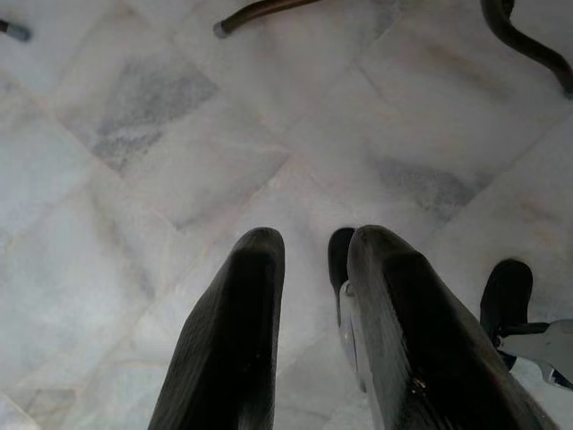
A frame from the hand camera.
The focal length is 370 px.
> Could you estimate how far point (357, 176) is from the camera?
I'd estimate 66.3 centimeters.
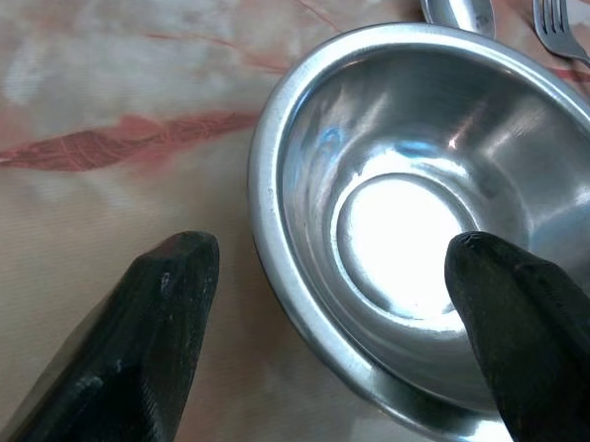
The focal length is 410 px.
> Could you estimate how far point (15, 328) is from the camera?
I'd estimate 11.2 centimeters.
